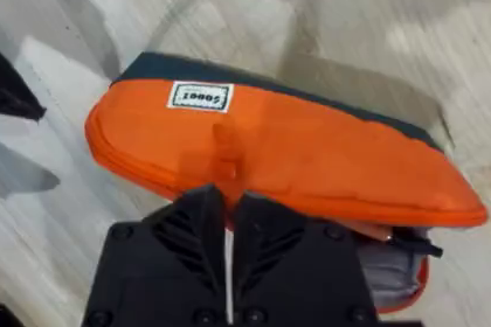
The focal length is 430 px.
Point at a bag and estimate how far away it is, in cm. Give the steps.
Location: (278, 157)
Edge pixels: (91, 110), (474, 190)
Apparent size = sqrt((474 - 91)**2 + (190 - 110)**2) = 391 px
True size ~ 22.1 cm
Depth = focal length * true size / apparent size = 430 * 22.1 / 391 = 24.3 cm
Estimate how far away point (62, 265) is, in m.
0.375
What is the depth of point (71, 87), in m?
0.307
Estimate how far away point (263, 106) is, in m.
0.246
